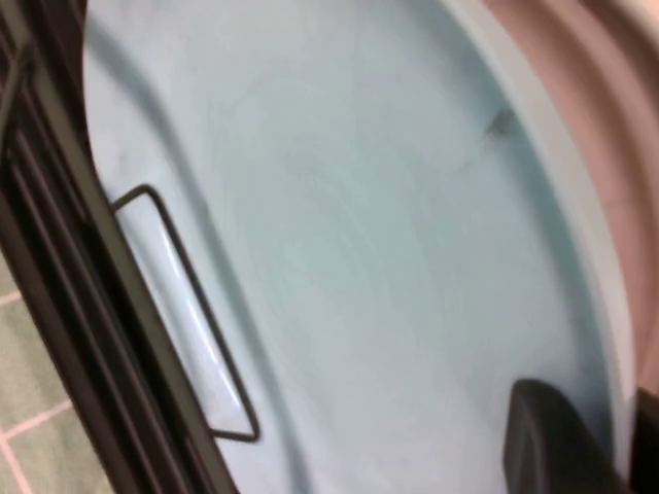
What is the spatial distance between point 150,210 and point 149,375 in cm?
7.2

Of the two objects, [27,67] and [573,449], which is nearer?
[573,449]

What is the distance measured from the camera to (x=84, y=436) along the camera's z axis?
0.28 metres

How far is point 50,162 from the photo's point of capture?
0.26 meters

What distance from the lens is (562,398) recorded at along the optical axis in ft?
0.34

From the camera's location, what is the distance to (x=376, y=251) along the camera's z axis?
0.17 meters

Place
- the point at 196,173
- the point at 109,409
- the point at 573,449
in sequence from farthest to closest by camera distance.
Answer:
the point at 109,409, the point at 196,173, the point at 573,449

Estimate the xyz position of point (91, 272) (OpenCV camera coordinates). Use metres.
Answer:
(-0.097, 0.008, 0.263)

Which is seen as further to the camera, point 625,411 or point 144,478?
point 144,478

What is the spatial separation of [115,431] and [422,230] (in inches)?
7.26

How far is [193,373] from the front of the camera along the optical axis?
26.4 cm

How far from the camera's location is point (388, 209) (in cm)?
16.2

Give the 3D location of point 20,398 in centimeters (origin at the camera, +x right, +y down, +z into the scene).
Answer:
(-12.8, 6.2, 26.7)

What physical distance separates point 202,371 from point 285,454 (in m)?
0.05

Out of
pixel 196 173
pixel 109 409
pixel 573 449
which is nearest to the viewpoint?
pixel 573 449

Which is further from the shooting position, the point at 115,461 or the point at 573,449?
the point at 115,461

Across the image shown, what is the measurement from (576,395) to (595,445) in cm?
3.9

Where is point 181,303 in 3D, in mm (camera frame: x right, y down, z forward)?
(-58, 20, 259)

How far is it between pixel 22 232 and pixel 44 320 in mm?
38

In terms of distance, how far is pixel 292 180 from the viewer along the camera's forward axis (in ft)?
0.62

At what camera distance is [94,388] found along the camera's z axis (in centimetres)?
26.9

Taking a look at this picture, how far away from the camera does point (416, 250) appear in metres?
0.16

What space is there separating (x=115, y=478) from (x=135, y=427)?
0.03 metres
